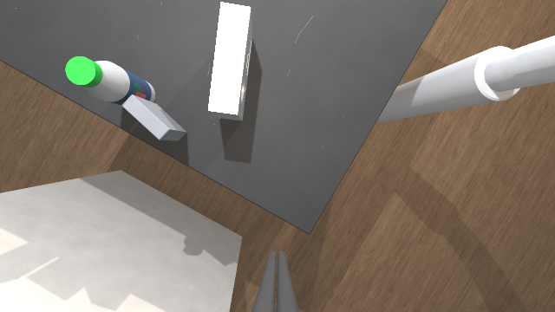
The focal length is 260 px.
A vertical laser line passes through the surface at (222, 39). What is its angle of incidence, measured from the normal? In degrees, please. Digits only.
0
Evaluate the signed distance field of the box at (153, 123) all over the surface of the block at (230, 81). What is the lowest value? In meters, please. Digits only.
0.056
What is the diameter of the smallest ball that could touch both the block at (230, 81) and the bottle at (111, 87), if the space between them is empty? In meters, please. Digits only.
0.103
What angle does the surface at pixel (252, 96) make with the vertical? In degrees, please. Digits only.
90
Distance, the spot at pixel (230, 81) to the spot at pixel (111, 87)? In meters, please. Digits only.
0.137
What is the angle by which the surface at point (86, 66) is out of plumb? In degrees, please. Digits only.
90
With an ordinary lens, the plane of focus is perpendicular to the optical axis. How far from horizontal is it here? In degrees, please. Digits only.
5
